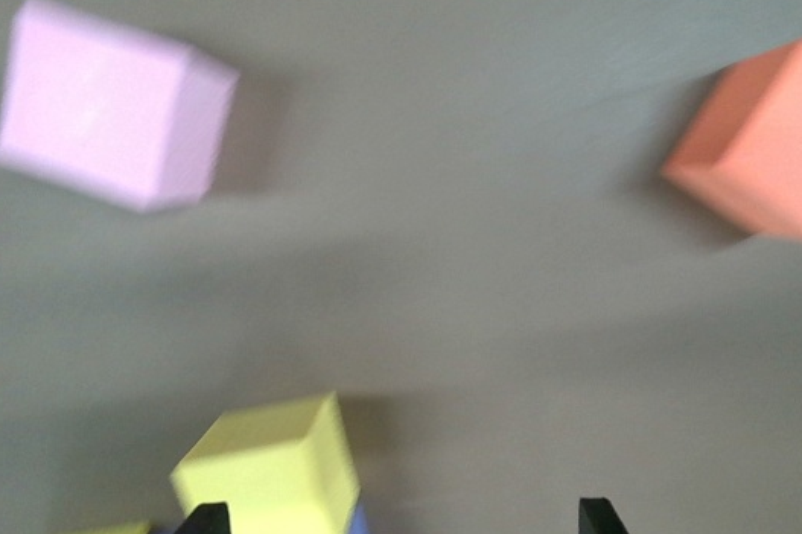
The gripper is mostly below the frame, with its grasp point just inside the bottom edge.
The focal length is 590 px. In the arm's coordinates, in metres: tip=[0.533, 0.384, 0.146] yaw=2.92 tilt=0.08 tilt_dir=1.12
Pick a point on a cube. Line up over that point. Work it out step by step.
Cube: at (114, 110)
Where the gripper would land: (426, 355)
Offset right in the picture ≈ -0.117 m
Offset up in the picture ≈ 0.119 m
Picture right, in the arm's axes = (cos(yaw), sin(yaw)) = (cos(2.92), sin(2.92)) = (-0.976, 0.220)
Picture up, in the arm's axes = (-sin(yaw), cos(yaw)) = (-0.220, -0.976)
Move = offset right × picture right + offset up × picture up = -0.117 × (-0.976, 0.220) + 0.119 × (-0.220, -0.976) = (0.088, -0.142) m
Target = tip + move = (0.533, 0.384) + (0.088, -0.142) = (0.621, 0.242) m
Distance to move = √(0.088² + (-0.142)²) = 0.167 m
Lined up already (within 0.02 m)? 0.167 ≥ 0.02, so no
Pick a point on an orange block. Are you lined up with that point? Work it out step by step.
Orange block: at (801, 134)
Where the gripper would land: (426, 355)
Offset right in the picture ≈ 0.154 m
Offset up in the picture ≈ 0.108 m
Picture right, in the arm's axes = (cos(yaw), sin(yaw)) = (cos(2.92), sin(2.92)) = (-0.976, 0.220)
Picture up, in the arm's axes = (-sin(yaw), cos(yaw)) = (-0.220, -0.976)
Move = offset right × picture right + offset up × picture up = 0.154 × (-0.976, 0.220) + 0.108 × (-0.220, -0.976) = (-0.174, -0.072) m
Target = tip + move = (0.533, 0.384) + (-0.174, -0.072) = (0.359, 0.312) m
Distance to move = √((-0.174)² + (-0.072)²) = 0.188 m
Lined up (within 0.02 m)? 0.188 ≥ 0.02, so no
